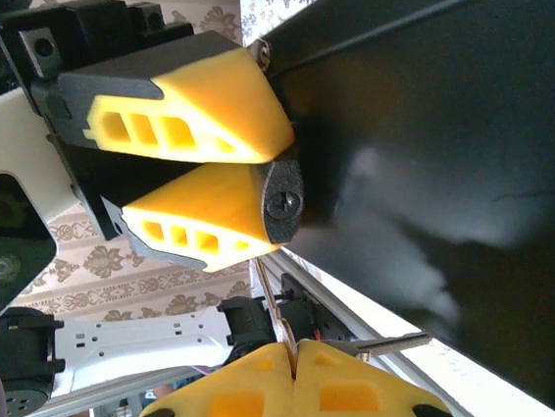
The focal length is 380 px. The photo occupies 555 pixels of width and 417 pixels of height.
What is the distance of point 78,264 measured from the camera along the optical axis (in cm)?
73.6

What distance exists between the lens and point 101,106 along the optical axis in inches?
4.67

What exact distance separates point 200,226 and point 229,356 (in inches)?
15.66

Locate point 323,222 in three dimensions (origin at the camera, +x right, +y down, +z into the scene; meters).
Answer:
(0.017, 0.005, 0.141)

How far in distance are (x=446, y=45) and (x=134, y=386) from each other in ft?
2.965

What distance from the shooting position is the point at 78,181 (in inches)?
5.91

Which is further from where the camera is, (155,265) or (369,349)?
(155,265)

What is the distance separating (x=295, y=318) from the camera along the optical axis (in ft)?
1.788

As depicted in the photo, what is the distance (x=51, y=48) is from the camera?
0.138 m

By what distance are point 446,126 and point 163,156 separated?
0.083m

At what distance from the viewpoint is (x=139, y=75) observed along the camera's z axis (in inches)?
4.32

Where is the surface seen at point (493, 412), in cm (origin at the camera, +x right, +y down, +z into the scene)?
(17.0, 16.0, 29.0)

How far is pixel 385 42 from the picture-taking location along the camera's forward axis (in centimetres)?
8.7

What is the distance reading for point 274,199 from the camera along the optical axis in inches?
4.59

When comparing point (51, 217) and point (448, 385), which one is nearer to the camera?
point (51, 217)

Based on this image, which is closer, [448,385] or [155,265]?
[448,385]

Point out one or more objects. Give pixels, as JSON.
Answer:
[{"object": "key", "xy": [275, 302]}]

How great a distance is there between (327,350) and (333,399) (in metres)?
0.013
